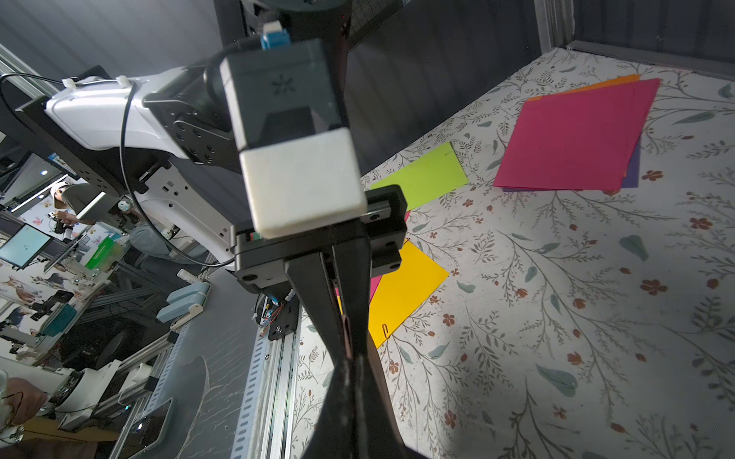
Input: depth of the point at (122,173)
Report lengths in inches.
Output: about 13.4 inches
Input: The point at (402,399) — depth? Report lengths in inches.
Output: about 12.5 inches
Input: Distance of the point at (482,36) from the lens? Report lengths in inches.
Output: about 23.4 inches
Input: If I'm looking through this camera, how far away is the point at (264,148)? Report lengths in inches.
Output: about 2.6 inches
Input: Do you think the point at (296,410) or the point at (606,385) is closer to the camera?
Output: the point at (606,385)
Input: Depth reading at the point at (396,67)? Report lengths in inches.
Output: about 24.4 inches
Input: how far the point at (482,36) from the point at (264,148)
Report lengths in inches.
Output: about 28.7 inches
